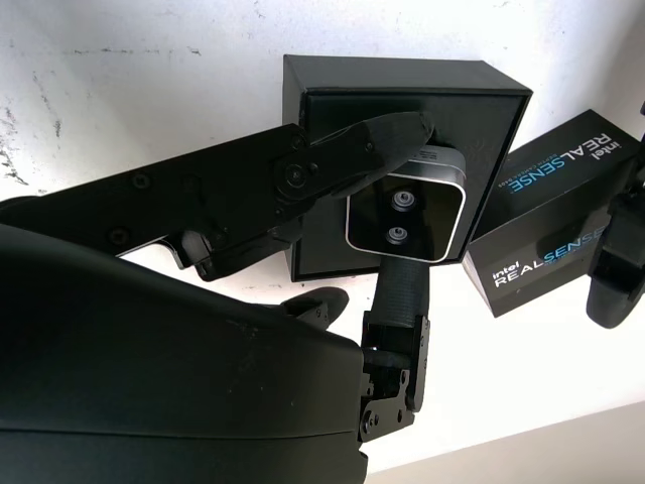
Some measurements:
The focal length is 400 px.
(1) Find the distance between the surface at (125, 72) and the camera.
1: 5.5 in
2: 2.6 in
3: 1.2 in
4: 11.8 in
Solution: 1: 5.5 in
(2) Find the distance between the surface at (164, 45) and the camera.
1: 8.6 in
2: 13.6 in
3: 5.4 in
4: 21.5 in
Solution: 3: 5.4 in
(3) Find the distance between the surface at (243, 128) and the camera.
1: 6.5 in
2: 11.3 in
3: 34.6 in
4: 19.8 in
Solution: 1: 6.5 in
